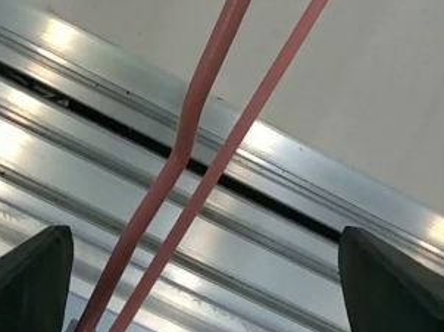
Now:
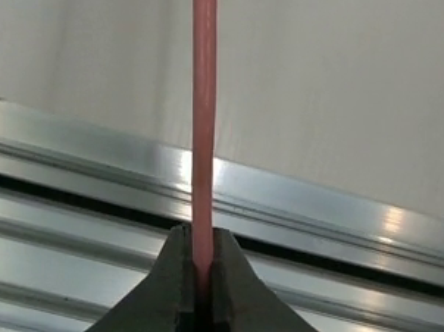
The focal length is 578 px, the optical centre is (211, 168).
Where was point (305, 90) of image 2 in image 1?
out of view
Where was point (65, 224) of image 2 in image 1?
[250, 216]
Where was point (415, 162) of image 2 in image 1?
out of view
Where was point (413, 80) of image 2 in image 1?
out of view
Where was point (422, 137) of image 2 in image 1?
out of view
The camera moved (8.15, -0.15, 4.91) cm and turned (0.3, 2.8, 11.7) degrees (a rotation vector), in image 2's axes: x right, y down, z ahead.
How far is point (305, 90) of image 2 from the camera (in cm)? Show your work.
Same point in image 1: out of view, so can't triangulate
Depth by eye ≈ 28.7 cm
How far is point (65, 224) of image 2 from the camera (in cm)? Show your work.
Same point in image 1: (250, 216)
Lens distortion: small
With the camera's turn undone = (250, 216) rotated by (-0.3, -2.8, -11.7) degrees = (231, 213)
Shift in x = 231 - 65 = 166 px
Pixels from centre = 231 - 211 = 20 px
Depth = (focal length × move right - pixels from centre × move ahead) / shift = (578 × 8.15 - 20 × 4.91) / 166 = (4710.7 - 98.2) / 166 = 4612.5 / 166 = 27.8 cm
